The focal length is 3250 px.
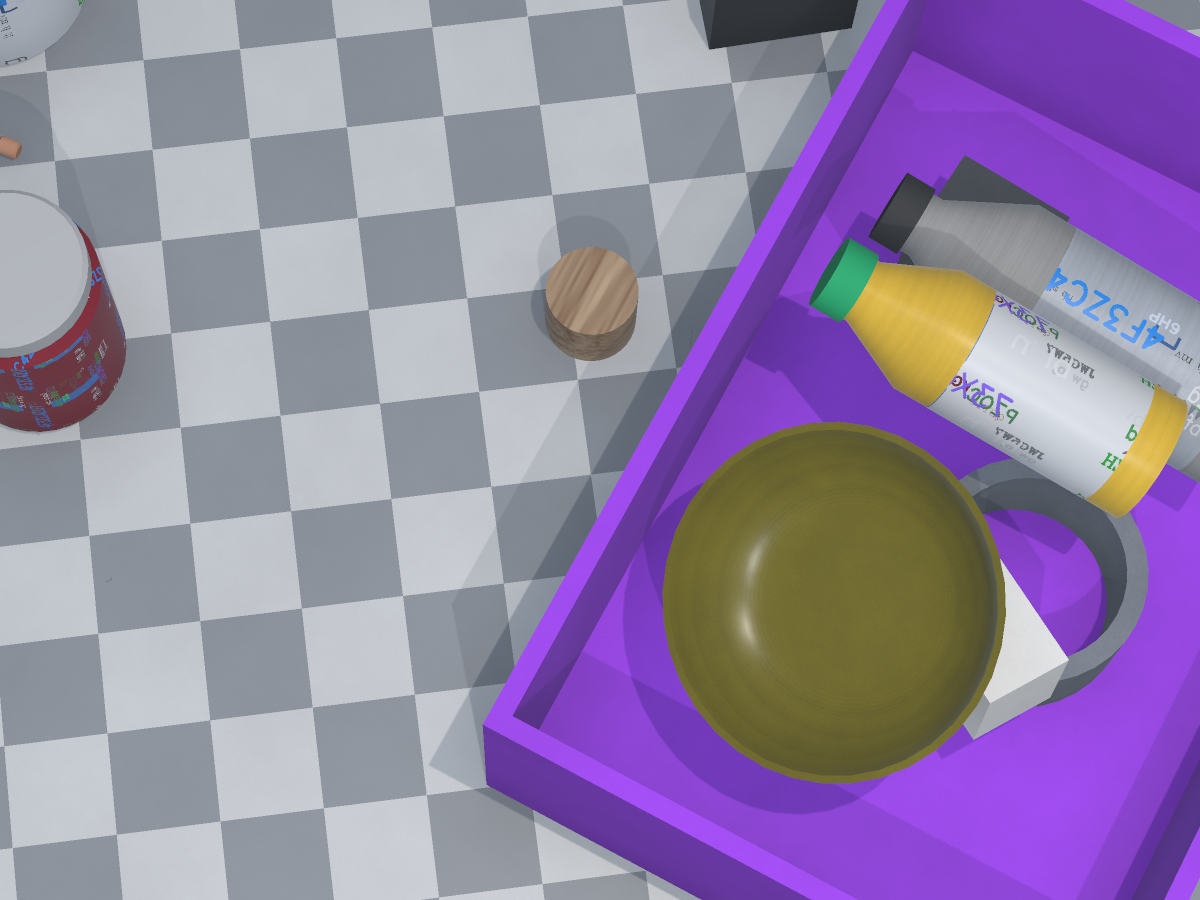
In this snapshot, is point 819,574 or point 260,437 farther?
point 260,437

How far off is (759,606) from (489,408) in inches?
6.58

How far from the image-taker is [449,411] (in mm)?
1367

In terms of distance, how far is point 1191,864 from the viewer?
1.198 m

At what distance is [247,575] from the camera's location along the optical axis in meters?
1.345

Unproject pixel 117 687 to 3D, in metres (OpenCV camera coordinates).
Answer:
(-0.198, 0.097, 1.330)

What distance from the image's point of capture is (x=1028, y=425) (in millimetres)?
1229

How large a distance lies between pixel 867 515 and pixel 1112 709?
0.515ft

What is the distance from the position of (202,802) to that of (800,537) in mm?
269

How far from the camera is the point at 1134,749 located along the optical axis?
4.360 feet

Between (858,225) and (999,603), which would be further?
(858,225)

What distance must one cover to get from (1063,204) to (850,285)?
202 mm

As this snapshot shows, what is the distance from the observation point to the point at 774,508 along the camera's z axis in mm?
1262

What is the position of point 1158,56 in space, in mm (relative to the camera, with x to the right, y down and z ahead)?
(225, -158, 1306)

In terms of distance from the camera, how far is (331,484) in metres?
1.357

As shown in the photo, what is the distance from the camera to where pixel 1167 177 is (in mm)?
1401
